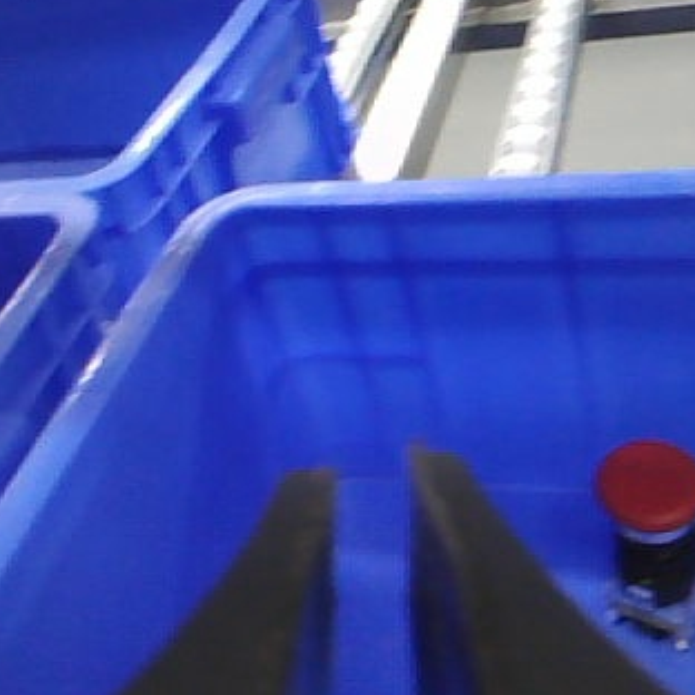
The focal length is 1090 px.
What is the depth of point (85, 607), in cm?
33.6
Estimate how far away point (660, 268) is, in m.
0.402
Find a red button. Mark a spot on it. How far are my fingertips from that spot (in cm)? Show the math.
Where the fingertips would meet: at (377, 545), depth ≈ 11.7 cm
Red button: at (651, 482), depth ≈ 38.9 cm
Forward = object depth - fingertip depth = 38.9 - 11.7 = 27.2 cm
Right of the fingertips ≈ 10.4 cm
Down from the fingertips ≈ 5.2 cm
Distance = √(forward² + right² + down²) = √(27.2² + 10.4² + 5.2²) = 29.6 cm
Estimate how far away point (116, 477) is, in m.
0.357
